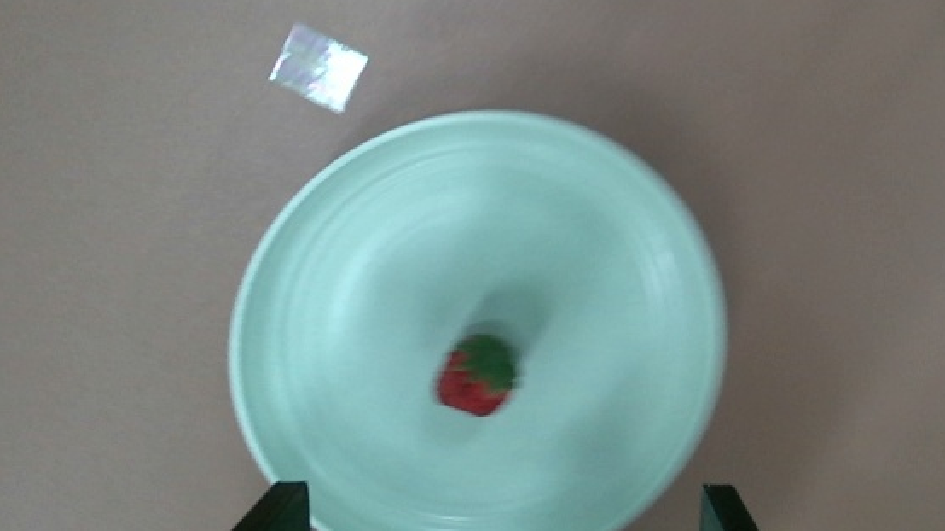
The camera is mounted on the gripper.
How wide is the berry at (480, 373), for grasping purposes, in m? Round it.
about 0.03 m
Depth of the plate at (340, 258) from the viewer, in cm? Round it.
about 27 cm
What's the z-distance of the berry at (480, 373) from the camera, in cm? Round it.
about 26 cm
